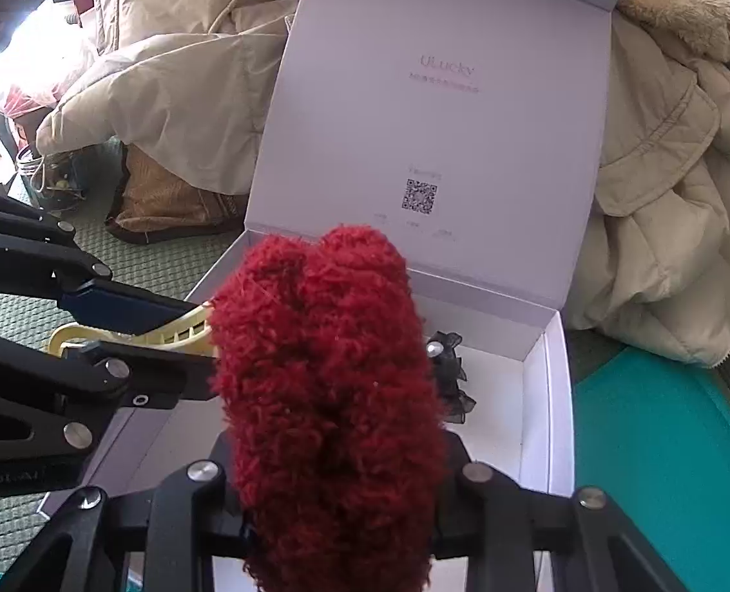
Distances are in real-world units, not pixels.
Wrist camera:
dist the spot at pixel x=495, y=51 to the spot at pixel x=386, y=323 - 0.227 m
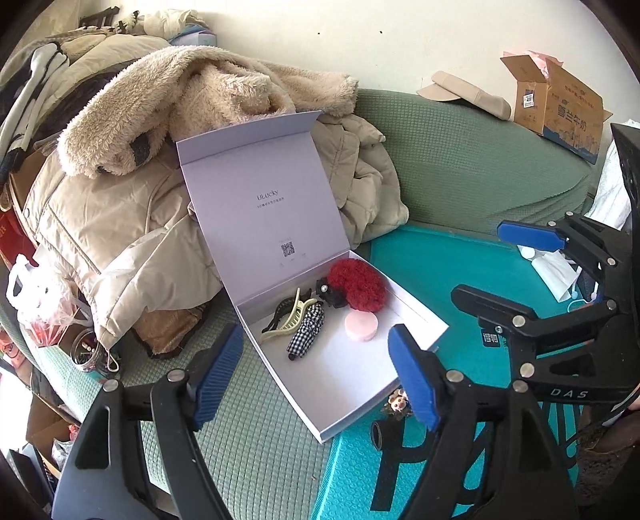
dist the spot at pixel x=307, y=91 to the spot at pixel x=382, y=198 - 0.298 m
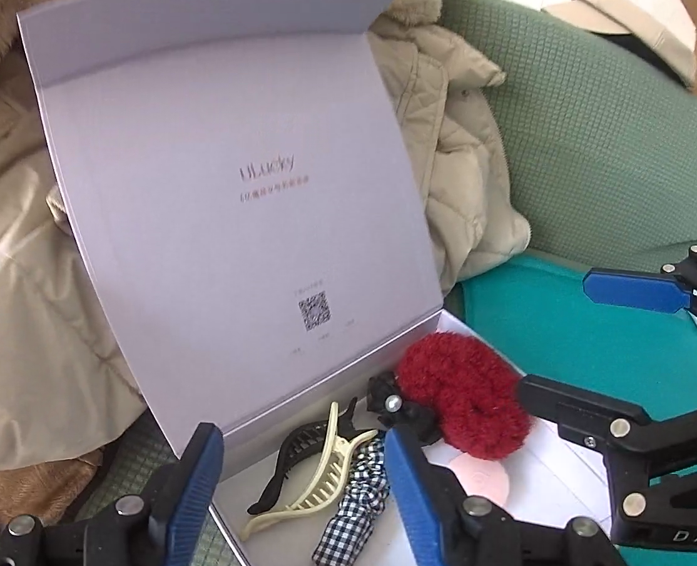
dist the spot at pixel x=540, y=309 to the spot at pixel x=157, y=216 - 0.392 m
